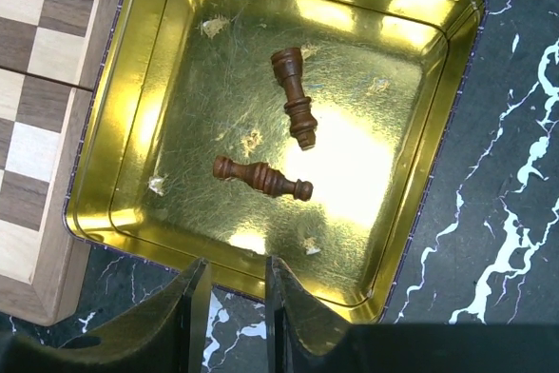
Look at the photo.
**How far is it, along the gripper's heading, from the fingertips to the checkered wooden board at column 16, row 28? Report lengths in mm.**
161 mm.

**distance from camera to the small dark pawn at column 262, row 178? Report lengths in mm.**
231 mm.

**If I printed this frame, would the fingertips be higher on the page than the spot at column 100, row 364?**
Yes.

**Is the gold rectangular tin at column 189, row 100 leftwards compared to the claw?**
Yes.

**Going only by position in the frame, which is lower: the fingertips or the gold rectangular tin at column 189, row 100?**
The fingertips.

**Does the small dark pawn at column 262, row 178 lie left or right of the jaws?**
Right.

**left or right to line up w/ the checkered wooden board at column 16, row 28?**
Left.

